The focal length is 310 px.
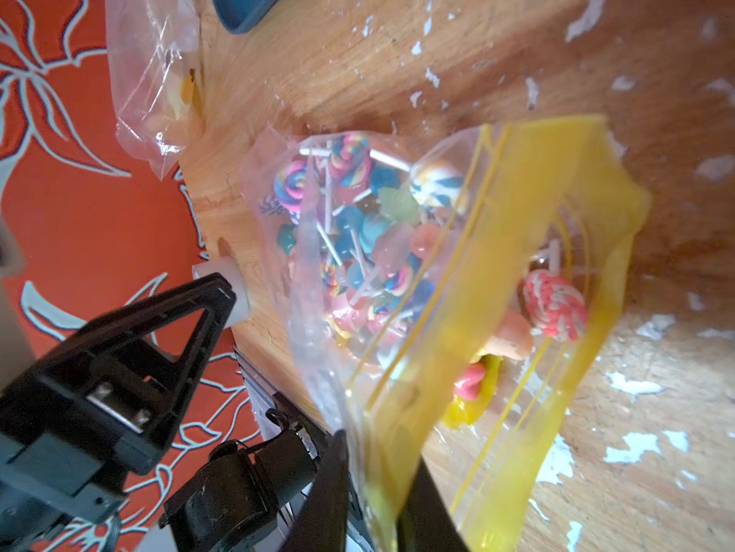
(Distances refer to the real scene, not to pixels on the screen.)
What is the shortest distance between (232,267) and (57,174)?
0.314 metres

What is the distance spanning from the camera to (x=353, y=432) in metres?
0.083

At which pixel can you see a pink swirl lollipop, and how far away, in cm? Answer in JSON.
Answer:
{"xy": [554, 304], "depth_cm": 10.0}

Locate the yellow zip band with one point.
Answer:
(514, 229)

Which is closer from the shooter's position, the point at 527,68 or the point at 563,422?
the point at 527,68

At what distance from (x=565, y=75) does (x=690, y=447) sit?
4.53 inches

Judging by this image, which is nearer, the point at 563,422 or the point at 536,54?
the point at 536,54

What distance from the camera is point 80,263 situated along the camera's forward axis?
498 millimetres

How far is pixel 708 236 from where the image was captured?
0.260 ft

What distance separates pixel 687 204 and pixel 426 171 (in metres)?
0.077

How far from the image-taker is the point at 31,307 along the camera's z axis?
18.51 inches

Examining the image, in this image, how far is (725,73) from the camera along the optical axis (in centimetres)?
6.9

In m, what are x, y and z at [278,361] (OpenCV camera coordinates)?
(-0.120, 0.106, 0.420)

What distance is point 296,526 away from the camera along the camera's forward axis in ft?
0.209

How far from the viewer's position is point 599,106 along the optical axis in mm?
88

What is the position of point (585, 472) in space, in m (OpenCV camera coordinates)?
(0.090, 0.075, 0.127)

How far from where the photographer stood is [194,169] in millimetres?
456

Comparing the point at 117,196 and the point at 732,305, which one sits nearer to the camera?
the point at 732,305

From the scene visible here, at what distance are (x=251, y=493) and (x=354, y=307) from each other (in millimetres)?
293
